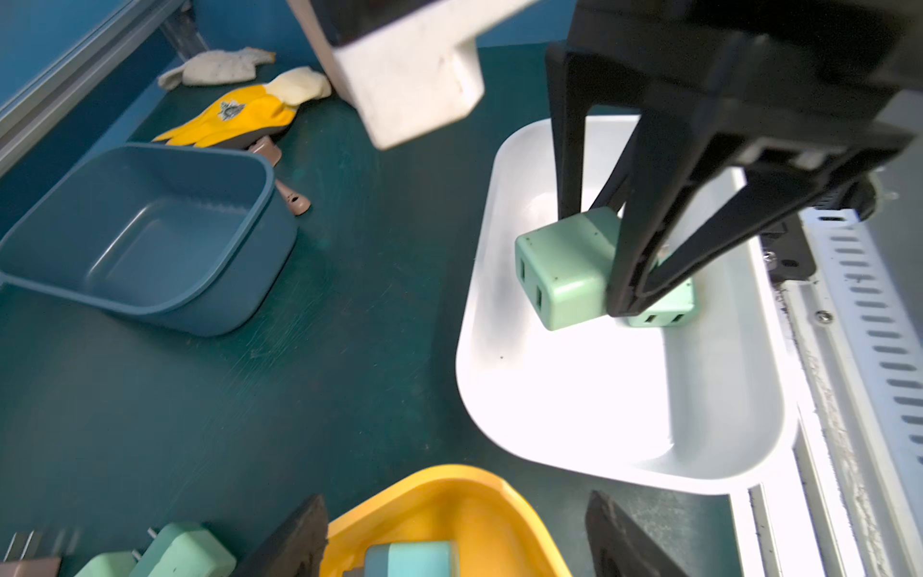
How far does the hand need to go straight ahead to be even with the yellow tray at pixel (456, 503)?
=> 5.5 cm
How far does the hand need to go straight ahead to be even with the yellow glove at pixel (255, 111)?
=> 36.6 cm
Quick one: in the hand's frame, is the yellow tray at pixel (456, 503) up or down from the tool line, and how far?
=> down 8.8 cm
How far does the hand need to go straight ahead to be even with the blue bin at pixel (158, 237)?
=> 27.7 cm
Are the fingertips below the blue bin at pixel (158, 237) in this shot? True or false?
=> true
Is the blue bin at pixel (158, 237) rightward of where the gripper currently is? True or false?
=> false
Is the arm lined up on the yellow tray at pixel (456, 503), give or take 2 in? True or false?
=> false
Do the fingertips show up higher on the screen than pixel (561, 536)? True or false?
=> true
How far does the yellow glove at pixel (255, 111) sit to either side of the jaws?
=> left 23.2 cm
